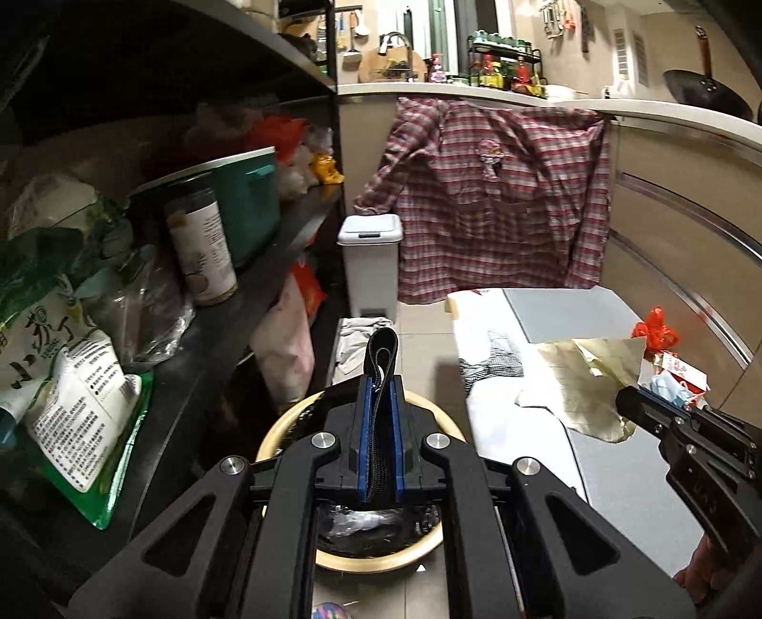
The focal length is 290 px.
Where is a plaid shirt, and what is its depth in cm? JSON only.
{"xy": [498, 198], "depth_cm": 90.9}
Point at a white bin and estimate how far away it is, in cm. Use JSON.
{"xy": [369, 239], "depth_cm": 83.2}
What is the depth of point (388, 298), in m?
1.00
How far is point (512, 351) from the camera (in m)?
0.45
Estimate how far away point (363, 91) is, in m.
0.79
